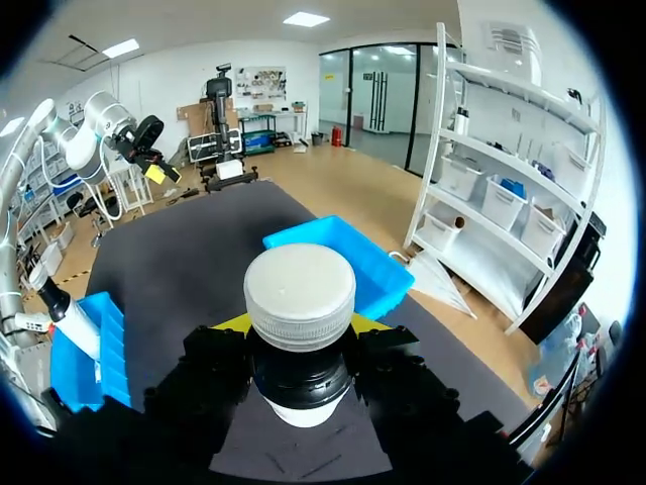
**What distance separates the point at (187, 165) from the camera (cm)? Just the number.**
344.6

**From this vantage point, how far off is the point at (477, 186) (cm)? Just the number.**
114.8

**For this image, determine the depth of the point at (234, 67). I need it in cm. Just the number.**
308.7

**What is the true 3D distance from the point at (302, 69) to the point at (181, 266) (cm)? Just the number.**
518.5

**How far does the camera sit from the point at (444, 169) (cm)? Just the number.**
116.0

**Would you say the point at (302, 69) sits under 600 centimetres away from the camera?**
Yep.

